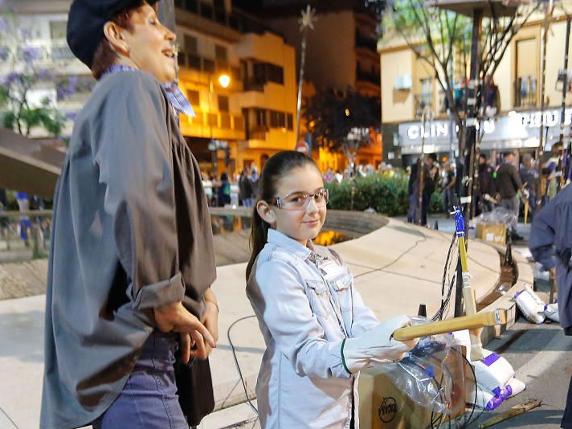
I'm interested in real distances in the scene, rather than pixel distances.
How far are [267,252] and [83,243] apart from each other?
0.68 metres

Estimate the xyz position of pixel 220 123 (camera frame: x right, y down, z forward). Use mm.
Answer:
(-5068, -7076, 41407)

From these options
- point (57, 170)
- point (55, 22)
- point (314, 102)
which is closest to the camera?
point (57, 170)

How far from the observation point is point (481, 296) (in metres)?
6.29

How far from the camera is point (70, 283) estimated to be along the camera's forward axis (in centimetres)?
147

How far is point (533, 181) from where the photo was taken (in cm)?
1423

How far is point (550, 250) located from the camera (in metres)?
3.49

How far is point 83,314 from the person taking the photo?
1405 millimetres

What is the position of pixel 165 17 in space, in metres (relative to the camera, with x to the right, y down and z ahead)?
(-0.75, -1.23, 3.37)

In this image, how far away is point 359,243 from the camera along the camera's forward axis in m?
8.22

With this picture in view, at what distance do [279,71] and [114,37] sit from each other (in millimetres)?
45660

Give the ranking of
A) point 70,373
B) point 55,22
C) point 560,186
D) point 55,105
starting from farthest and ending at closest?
point 55,22, point 55,105, point 560,186, point 70,373

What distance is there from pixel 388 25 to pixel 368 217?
1450 cm

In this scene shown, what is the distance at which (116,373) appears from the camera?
1.39m

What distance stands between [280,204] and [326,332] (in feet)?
1.61

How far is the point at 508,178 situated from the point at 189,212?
11862 mm

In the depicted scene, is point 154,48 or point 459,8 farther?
point 459,8

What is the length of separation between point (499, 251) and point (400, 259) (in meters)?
2.57

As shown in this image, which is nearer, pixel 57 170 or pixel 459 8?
pixel 459 8

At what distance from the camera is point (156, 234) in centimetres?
132

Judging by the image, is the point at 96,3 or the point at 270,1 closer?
the point at 96,3

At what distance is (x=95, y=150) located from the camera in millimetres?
1382

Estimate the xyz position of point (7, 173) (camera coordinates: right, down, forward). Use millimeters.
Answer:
(-3926, -567, 7600)
